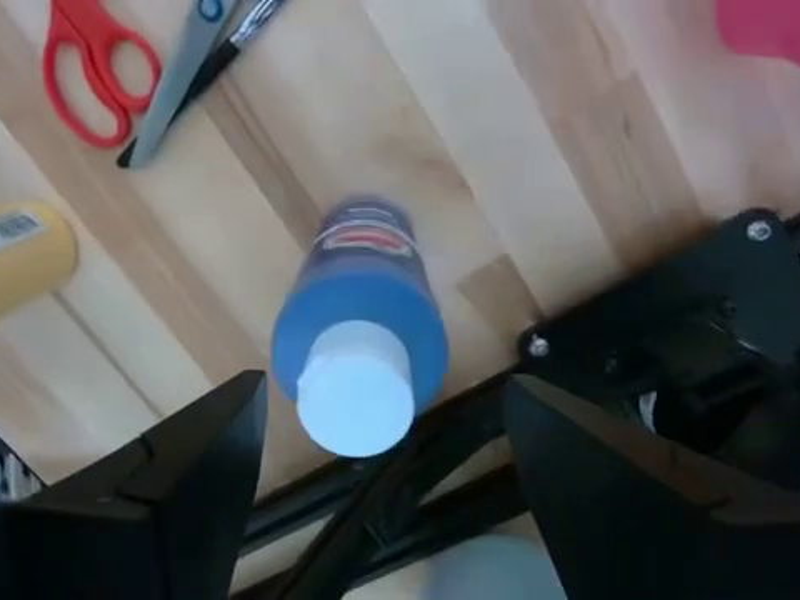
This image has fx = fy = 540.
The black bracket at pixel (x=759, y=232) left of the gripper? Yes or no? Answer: No.
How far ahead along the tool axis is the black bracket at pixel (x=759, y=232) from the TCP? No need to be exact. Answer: Something like 13cm.
